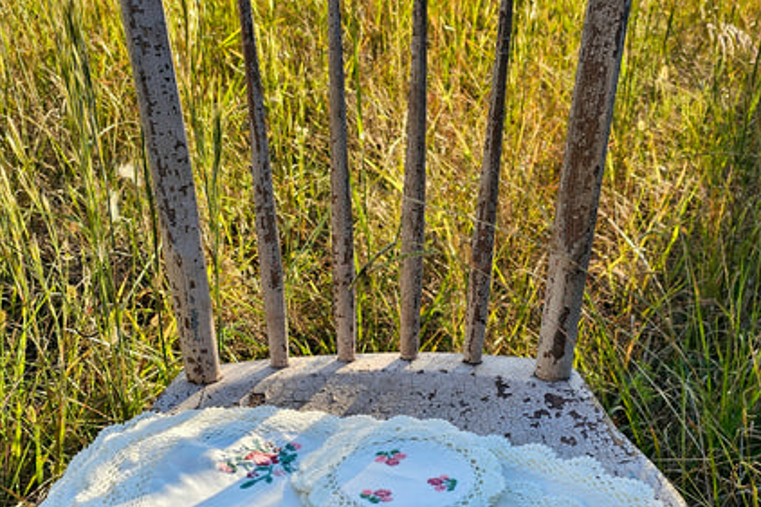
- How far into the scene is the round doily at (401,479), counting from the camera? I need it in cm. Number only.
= 57.1
